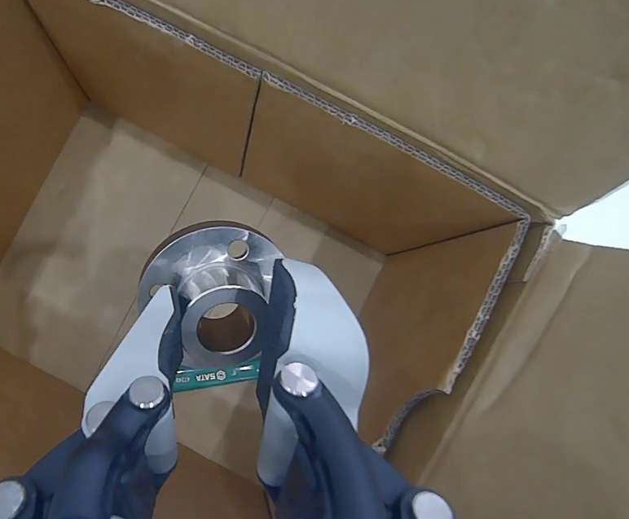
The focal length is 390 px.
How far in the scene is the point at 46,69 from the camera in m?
0.238

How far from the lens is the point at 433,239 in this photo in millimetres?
273

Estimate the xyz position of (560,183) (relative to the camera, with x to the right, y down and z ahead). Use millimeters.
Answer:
(103, -32, 190)

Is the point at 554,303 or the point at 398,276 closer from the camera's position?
the point at 554,303

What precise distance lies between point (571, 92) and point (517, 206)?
0.058m

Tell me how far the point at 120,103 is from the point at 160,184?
0.225 feet

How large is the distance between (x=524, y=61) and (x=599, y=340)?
109 millimetres

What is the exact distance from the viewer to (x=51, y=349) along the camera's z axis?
28.1 cm

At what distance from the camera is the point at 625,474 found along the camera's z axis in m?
0.142

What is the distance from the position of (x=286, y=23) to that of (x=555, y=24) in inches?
3.69

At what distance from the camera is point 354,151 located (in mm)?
216

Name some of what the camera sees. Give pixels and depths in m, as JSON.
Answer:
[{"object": "metal flange", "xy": [200, 252], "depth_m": 0.129}, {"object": "cardboard box", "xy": [454, 41], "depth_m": 0.156}]

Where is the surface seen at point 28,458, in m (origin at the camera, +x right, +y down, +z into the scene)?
(-0.147, 0.103, 0.167)

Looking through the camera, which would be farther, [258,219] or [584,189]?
[258,219]

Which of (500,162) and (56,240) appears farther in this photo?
(56,240)

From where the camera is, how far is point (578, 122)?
167 mm

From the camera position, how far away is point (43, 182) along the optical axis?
29.1cm

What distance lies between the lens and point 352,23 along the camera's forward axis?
0.159 metres
